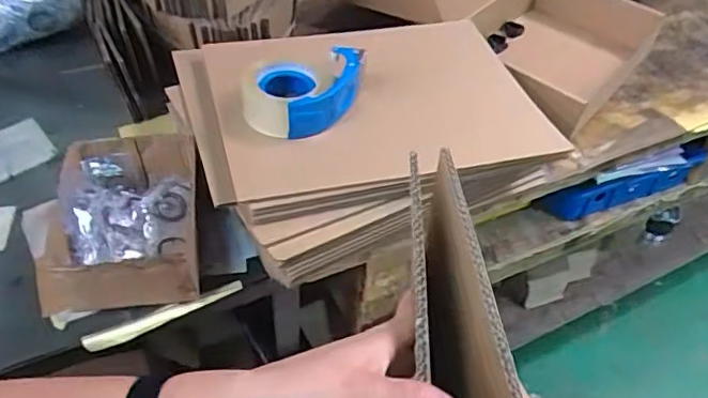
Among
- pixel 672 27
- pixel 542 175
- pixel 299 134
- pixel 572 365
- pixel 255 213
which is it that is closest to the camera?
pixel 255 213

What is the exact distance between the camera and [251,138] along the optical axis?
75.9cm

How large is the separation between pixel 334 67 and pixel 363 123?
3.43 inches

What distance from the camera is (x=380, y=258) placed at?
0.829m

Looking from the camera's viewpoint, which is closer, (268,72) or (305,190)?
(305,190)

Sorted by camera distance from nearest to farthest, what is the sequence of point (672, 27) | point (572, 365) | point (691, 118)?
point (691, 118) < point (672, 27) < point (572, 365)

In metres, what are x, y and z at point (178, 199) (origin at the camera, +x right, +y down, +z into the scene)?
(-0.235, 0.001, 0.809)

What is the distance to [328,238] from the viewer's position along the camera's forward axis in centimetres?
71.9

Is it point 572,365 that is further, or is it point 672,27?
point 572,365

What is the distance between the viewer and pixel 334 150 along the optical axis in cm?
76.3

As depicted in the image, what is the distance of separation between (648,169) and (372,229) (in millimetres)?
660

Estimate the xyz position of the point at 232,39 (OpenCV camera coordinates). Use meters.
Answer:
(-0.187, -0.246, 0.935)

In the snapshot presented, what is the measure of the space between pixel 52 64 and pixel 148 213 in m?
0.447

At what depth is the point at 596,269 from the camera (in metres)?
1.480

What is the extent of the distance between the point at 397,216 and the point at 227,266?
225 millimetres

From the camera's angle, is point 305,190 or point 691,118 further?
point 691,118

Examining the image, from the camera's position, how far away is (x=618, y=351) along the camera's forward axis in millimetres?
1577

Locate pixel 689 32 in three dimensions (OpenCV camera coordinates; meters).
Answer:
(0.655, -0.325, 1.185)

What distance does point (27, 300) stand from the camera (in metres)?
0.732

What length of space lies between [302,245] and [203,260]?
0.149 metres

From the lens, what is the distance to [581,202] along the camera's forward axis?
3.594 ft

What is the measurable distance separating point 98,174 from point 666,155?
96.4cm

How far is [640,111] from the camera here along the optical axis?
104.2 cm
